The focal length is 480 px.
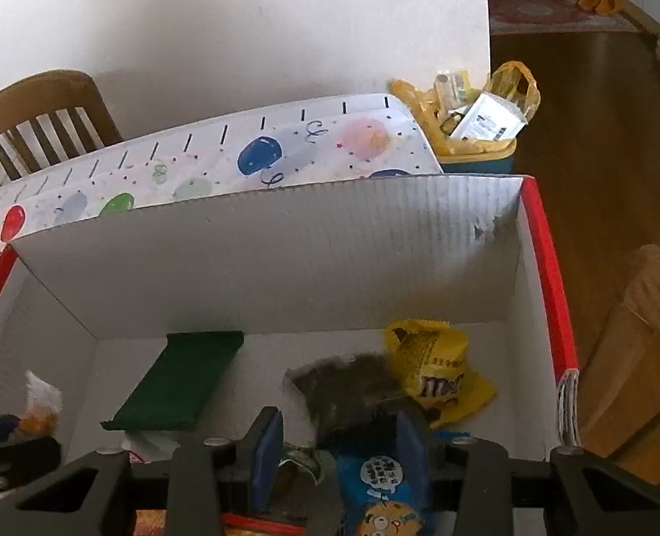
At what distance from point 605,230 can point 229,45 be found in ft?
3.506

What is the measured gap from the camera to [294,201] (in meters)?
0.209

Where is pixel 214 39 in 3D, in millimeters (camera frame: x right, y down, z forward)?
(-263, -525, 1008)

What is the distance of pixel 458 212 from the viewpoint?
0.202 metres

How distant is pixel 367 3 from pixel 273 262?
36.74 inches

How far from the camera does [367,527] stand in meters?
0.170

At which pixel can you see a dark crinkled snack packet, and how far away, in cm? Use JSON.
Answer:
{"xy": [352, 390], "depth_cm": 22.4}

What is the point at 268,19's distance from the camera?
98.1 cm

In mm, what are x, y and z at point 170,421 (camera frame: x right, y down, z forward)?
(-78, 73, 219)

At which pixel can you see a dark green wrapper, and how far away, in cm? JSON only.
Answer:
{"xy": [179, 383], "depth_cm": 25.0}

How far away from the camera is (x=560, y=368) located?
133 millimetres

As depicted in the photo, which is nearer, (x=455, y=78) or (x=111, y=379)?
(x=111, y=379)

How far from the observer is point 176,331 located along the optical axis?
29.5 cm

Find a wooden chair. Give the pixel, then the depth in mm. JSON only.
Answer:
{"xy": [26, 130], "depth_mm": 781}

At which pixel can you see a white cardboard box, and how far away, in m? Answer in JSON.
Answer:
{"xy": [280, 260], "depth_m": 0.237}

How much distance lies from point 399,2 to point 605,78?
117.0 centimetres

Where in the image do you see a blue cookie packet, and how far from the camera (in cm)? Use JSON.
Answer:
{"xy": [384, 500], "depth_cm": 17.9}

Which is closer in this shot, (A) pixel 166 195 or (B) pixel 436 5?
(A) pixel 166 195

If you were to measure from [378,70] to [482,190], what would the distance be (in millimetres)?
1006

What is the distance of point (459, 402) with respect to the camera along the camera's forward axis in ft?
0.736

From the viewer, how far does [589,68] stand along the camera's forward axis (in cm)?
168.8

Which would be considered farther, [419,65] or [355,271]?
[419,65]
